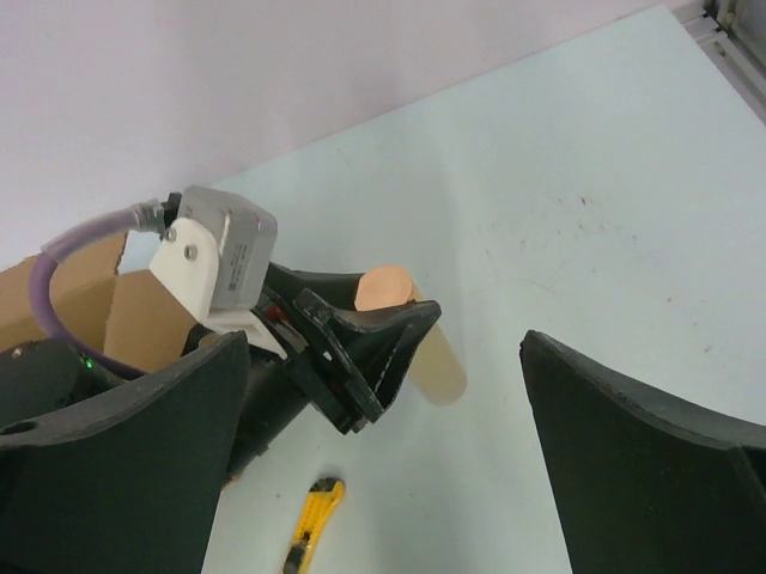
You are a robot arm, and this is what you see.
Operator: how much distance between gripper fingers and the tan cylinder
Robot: 22.8 centimetres
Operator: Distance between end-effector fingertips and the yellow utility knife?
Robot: 31.5 centimetres
